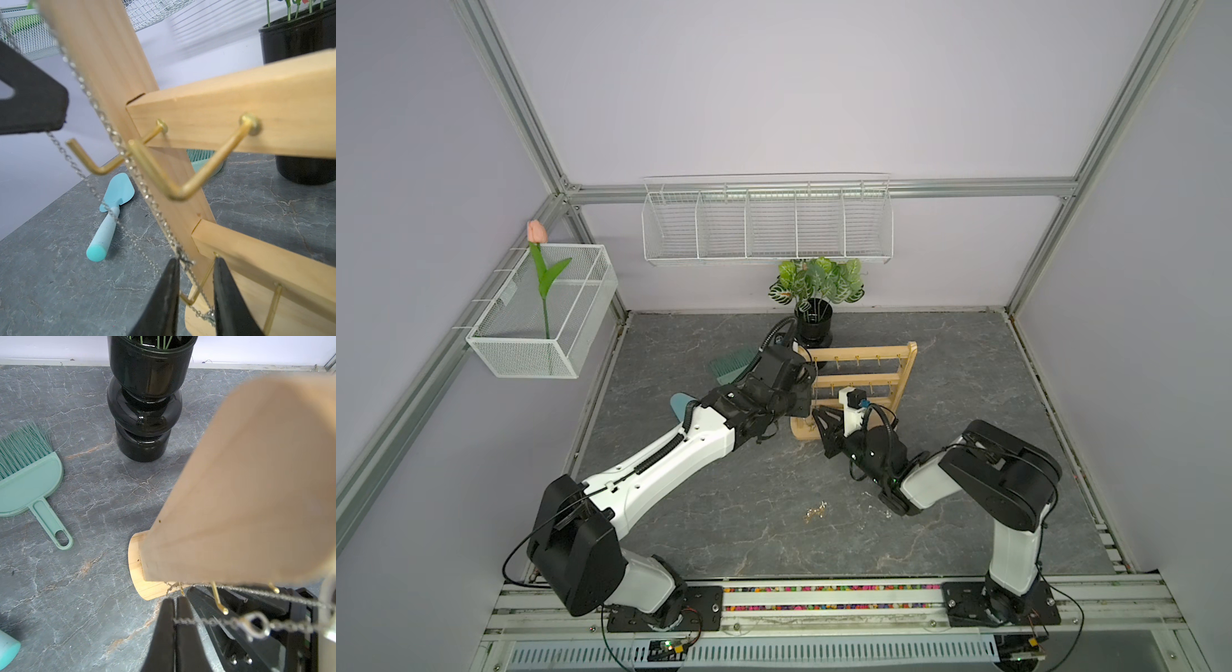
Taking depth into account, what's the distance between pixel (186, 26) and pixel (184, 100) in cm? around 54.0cm
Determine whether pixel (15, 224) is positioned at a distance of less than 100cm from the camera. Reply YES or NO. YES
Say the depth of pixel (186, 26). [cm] around 49.3cm
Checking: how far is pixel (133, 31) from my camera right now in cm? around 9.3cm
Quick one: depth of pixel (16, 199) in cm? around 53.7cm
